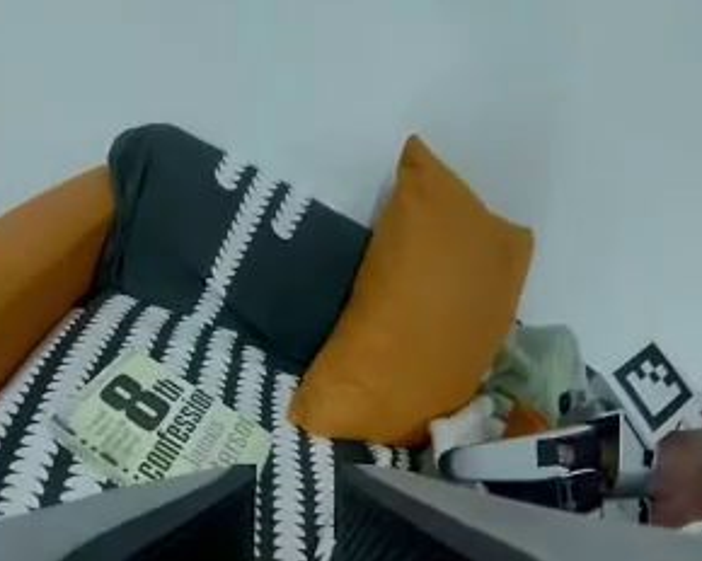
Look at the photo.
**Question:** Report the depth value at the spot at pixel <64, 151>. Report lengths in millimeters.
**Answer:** 579 mm

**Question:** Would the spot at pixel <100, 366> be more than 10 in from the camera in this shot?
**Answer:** yes

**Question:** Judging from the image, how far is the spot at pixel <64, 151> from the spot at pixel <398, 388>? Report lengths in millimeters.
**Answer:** 786 mm

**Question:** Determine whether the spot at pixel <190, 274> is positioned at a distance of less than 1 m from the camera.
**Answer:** yes

